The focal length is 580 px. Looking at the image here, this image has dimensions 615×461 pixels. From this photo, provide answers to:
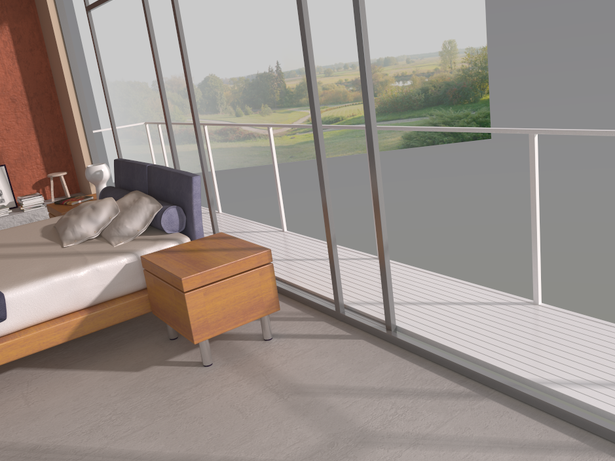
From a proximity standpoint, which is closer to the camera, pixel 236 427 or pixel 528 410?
pixel 528 410

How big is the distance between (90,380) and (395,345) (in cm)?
173

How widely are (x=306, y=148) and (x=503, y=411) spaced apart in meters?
22.0

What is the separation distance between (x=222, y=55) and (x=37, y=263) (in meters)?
20.9

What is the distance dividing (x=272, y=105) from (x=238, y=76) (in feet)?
5.75

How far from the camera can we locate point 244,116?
23878mm

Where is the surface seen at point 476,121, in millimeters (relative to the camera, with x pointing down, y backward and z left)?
(-4402, -23281, -6821)

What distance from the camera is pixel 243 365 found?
10.7 feet

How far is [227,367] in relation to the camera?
3262 millimetres

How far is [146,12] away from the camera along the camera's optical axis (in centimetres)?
481

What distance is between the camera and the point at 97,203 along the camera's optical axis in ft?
13.9

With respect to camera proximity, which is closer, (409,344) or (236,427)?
(236,427)

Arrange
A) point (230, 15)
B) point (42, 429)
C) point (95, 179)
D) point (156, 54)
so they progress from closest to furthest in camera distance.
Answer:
point (42, 429) < point (156, 54) < point (95, 179) < point (230, 15)

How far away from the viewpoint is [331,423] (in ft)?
8.63

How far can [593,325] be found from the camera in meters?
3.01

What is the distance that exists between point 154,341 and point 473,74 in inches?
851

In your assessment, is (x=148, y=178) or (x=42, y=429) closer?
(x=42, y=429)

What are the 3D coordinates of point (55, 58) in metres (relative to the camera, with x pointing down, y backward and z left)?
(-2.11, -7.13, 3.08)

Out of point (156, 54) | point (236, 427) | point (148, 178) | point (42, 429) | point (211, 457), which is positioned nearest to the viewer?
point (211, 457)

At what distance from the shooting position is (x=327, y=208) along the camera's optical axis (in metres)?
3.42

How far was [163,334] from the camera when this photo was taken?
12.4 ft

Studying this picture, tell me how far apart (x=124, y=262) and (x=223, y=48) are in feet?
69.0

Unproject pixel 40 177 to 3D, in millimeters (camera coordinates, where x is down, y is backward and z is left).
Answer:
(-695, -7590, 3470)
